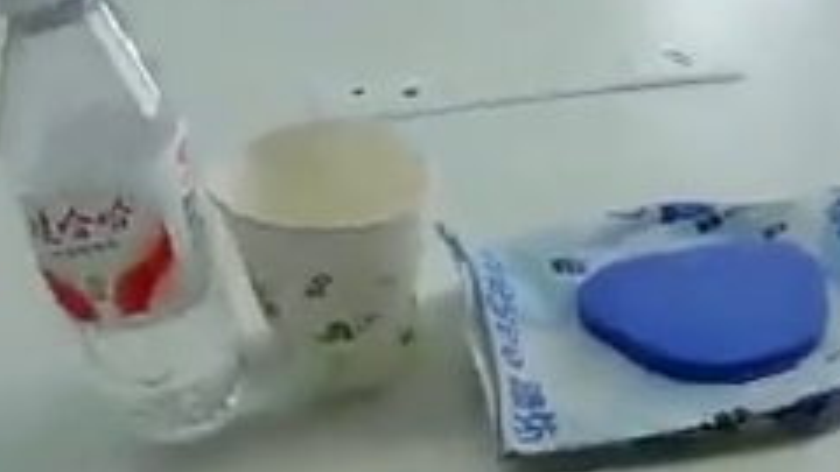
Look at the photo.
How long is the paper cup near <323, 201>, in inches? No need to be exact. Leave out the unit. 4
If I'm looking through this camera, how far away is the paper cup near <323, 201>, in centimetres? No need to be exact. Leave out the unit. 25
